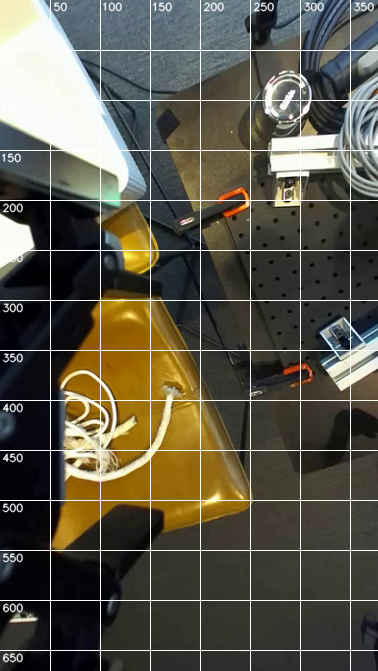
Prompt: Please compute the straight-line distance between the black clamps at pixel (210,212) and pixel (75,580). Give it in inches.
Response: 18.9

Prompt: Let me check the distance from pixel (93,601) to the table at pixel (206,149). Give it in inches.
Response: 21.4

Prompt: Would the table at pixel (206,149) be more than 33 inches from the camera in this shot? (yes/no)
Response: no

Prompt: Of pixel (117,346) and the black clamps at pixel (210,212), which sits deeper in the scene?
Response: pixel (117,346)

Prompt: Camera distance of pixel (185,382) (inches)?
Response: 25.6

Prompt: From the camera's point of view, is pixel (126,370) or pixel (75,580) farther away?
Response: pixel (126,370)

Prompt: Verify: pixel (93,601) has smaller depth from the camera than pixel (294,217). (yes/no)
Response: yes

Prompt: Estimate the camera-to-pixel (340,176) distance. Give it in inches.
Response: 19.8

